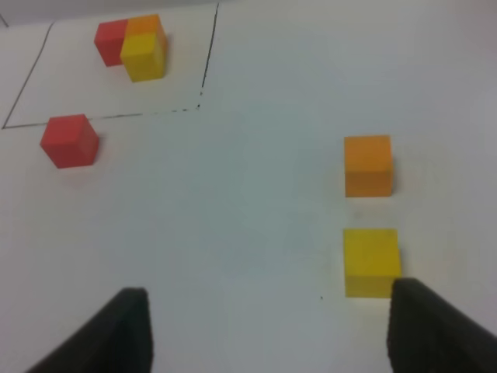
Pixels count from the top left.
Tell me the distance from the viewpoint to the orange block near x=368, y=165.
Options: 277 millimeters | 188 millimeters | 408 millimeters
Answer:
408 millimeters
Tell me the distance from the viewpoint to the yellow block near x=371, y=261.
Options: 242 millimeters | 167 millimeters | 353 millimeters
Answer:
353 millimeters
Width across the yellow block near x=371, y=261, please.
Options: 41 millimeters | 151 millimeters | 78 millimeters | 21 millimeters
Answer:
41 millimeters
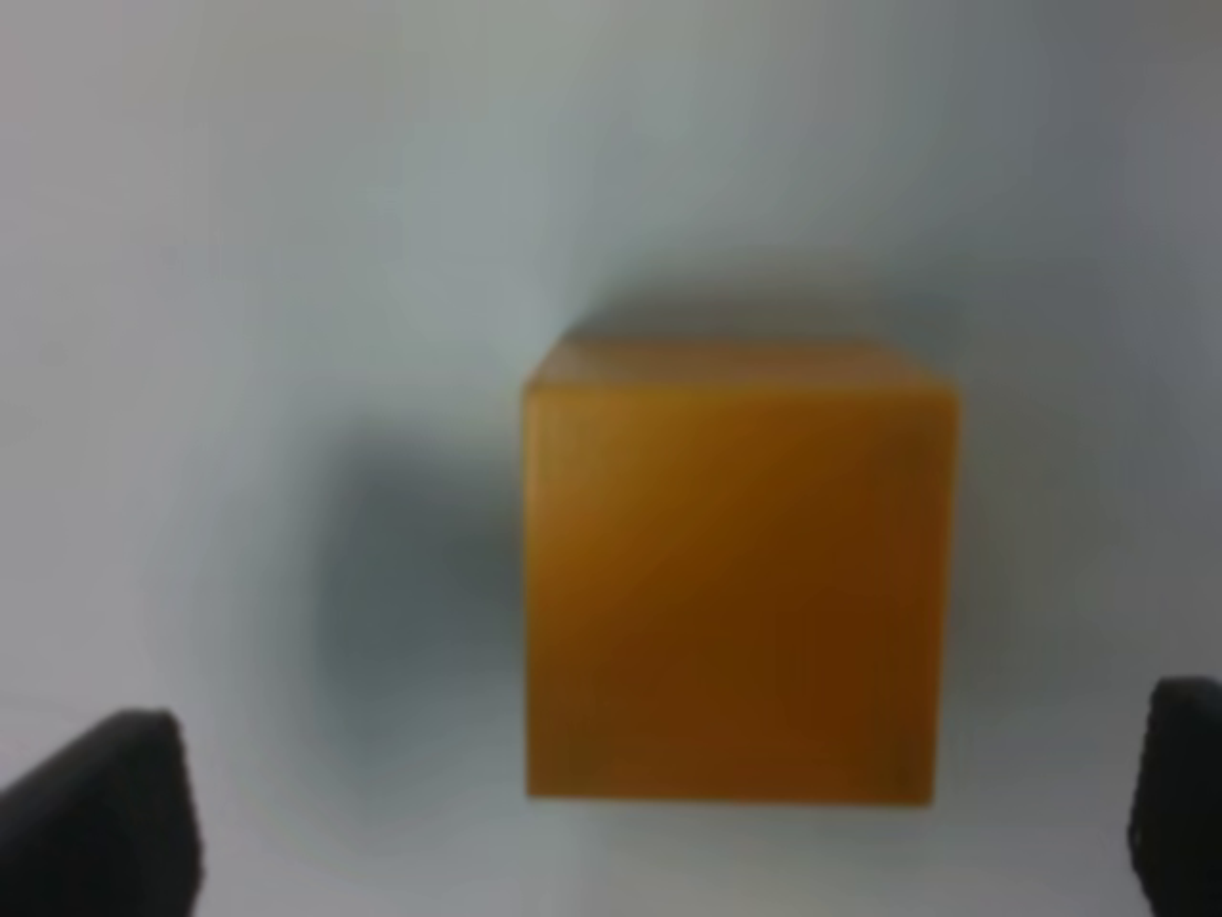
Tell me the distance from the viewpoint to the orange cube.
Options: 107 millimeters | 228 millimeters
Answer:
107 millimeters
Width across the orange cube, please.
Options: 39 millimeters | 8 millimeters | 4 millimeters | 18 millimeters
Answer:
39 millimeters
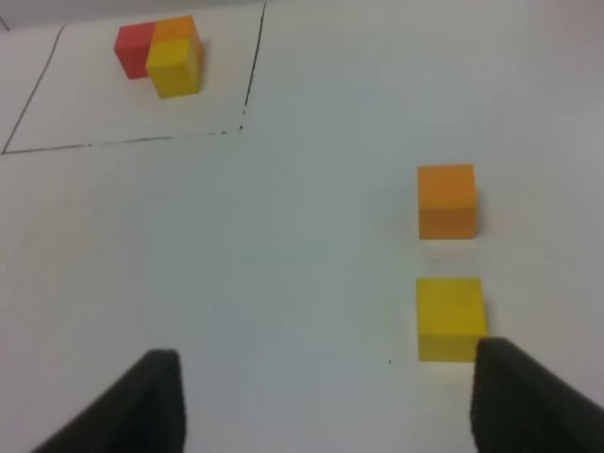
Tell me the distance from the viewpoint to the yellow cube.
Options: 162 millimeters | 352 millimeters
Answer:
352 millimeters
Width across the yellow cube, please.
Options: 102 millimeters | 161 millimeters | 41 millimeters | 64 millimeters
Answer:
41 millimeters
